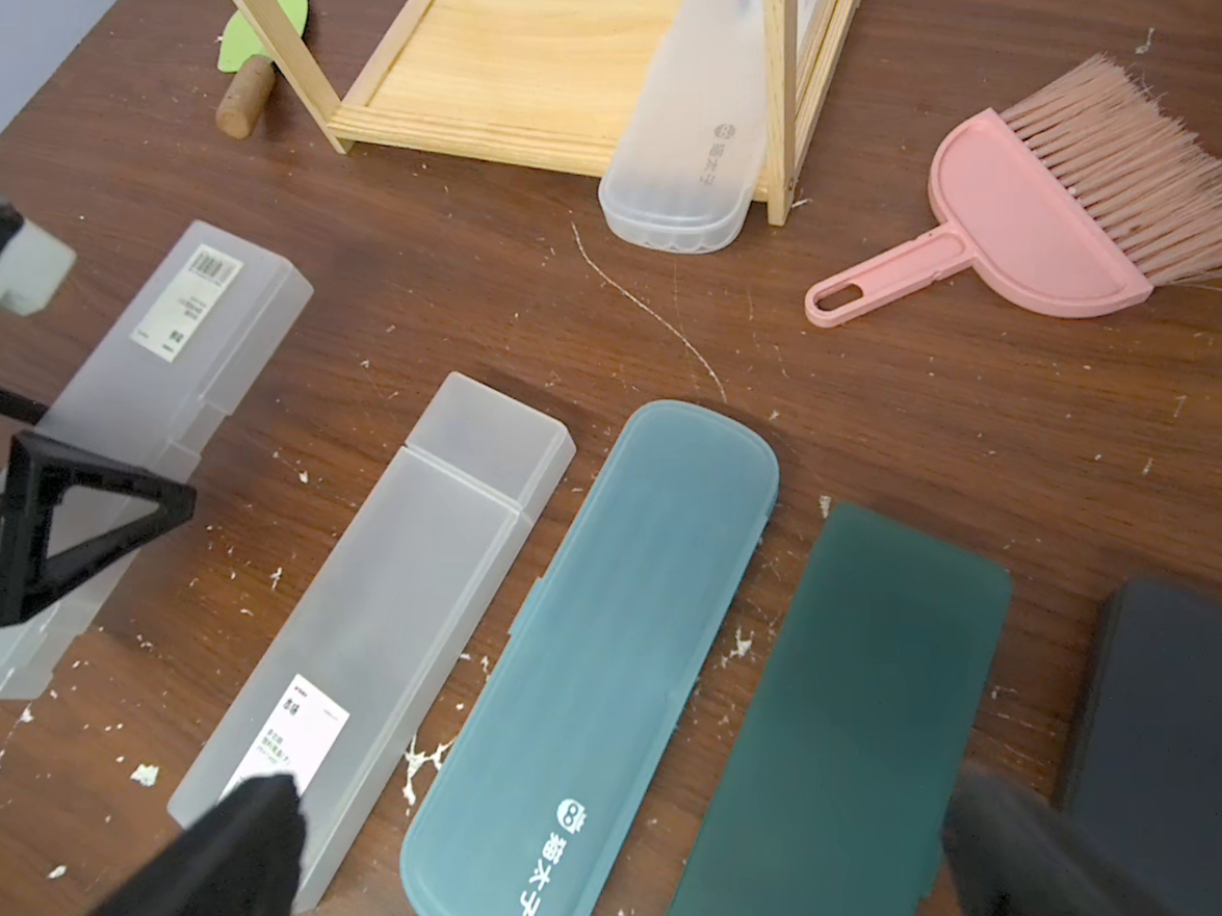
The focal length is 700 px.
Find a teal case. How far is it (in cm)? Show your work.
Position in the image: (526, 813)
Edge pixels: (506, 646), (672, 729)
Apparent span = sqrt((672 - 506)**2 + (729 - 646)**2) = 186 px
Real span ~ 7.6 cm
Depth = focal length * real span / apparent span = 700 * 7.6 / 186 = 28.6 cm
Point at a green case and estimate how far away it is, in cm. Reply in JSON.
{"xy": [810, 869], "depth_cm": 23.7}
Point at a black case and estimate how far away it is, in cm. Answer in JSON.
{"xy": [1205, 791], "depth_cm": 22.1}
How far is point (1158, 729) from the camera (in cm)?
23.0
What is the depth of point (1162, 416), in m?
0.295
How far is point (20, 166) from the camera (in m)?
0.590
